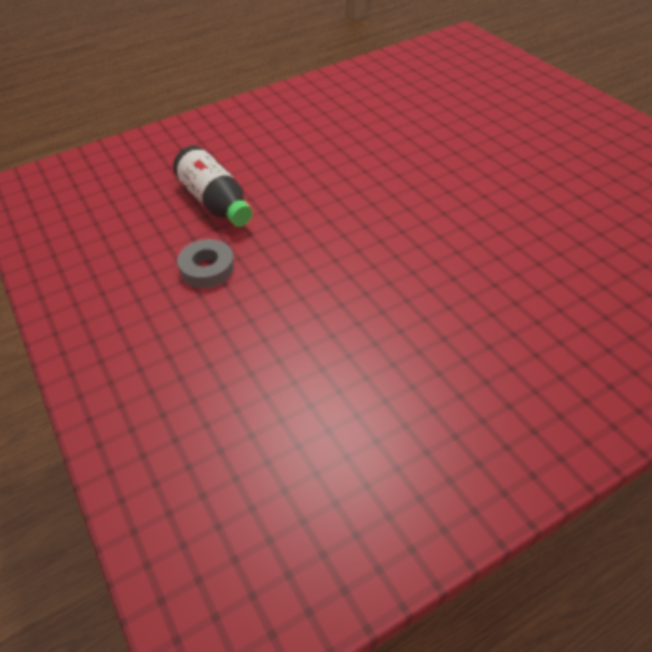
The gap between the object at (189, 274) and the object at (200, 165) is 0.033 metres.
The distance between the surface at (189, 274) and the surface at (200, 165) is 0.175 metres.
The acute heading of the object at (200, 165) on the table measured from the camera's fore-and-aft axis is 35°.
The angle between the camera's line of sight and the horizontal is 49°.
